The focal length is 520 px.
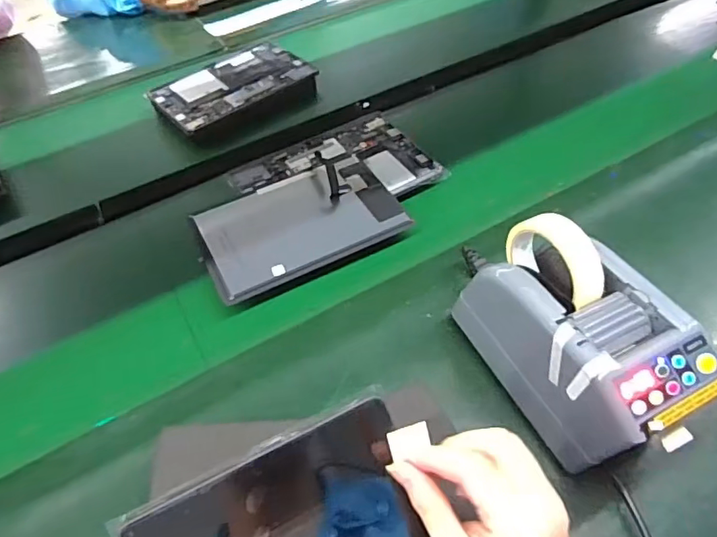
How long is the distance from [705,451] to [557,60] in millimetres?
1297

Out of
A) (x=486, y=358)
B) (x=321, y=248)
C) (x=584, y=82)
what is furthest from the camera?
(x=584, y=82)

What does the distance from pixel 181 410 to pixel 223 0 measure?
95.0 cm

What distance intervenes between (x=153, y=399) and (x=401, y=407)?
265 millimetres

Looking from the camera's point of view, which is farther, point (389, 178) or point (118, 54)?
point (118, 54)

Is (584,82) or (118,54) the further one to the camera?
(584,82)

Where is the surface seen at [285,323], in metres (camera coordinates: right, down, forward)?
(-0.083, 0.063, 0.588)

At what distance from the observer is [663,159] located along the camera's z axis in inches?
28.37

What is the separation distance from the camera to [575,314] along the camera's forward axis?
17.03 inches

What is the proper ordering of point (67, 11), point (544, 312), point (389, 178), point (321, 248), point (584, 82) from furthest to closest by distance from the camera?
1. point (584, 82)
2. point (67, 11)
3. point (389, 178)
4. point (321, 248)
5. point (544, 312)

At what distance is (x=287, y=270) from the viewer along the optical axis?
1.974 feet

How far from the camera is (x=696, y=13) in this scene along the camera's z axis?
114.3cm

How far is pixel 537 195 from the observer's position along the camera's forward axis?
0.709 m

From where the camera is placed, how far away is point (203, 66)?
915 millimetres

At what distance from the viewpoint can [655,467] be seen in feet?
1.575

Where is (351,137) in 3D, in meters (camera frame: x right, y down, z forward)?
(-0.011, -0.195, 0.767)

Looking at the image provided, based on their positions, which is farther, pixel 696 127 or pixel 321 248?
pixel 696 127

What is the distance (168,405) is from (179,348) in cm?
7.6

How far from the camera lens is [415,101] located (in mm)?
871

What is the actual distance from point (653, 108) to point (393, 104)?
0.399 metres

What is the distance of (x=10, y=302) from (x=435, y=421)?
56.1 centimetres

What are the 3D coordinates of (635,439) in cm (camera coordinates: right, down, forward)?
(20.3, 12.6, 38.2)

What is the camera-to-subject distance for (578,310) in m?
0.437
